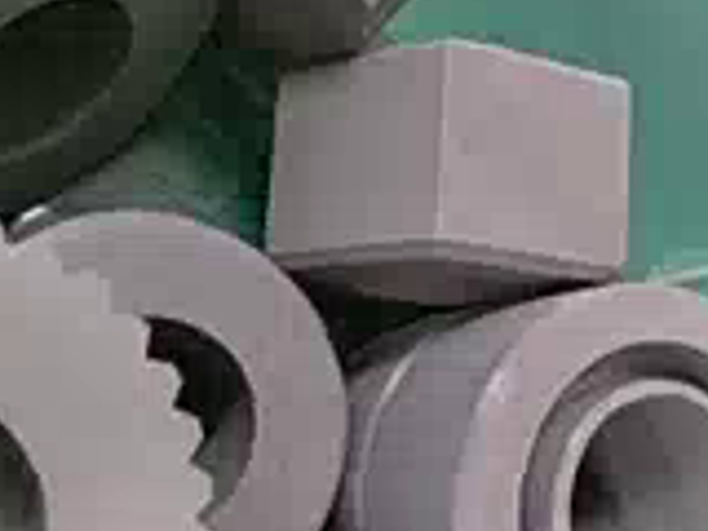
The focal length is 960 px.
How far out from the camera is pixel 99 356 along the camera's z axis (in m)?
0.17

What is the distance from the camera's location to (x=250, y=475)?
0.22m

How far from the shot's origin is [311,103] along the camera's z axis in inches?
9.27

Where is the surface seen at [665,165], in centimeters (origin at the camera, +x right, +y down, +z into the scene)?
(8.7, -2.8, 26.8)

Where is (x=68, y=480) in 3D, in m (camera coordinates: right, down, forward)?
(-0.049, 0.037, 0.165)

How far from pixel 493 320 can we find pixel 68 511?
0.10 metres

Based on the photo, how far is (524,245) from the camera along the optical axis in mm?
213

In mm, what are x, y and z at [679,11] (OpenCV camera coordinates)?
(77, -60, 227)

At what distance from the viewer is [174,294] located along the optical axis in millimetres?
215

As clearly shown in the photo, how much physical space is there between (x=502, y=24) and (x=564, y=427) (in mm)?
123

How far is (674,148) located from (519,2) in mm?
58

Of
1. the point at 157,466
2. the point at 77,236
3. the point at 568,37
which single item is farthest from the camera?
the point at 568,37

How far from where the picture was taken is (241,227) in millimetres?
284

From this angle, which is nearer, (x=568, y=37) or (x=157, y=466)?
(x=157, y=466)

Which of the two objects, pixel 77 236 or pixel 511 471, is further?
pixel 77 236

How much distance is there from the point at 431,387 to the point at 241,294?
0.05 metres

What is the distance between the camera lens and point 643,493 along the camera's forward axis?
9.59 inches

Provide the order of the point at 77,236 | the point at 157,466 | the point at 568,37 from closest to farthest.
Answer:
the point at 157,466 < the point at 77,236 < the point at 568,37

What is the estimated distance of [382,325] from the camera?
0.29 m

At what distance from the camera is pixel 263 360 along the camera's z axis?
0.22m

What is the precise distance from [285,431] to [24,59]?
0.351 feet

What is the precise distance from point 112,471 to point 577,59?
16.6cm
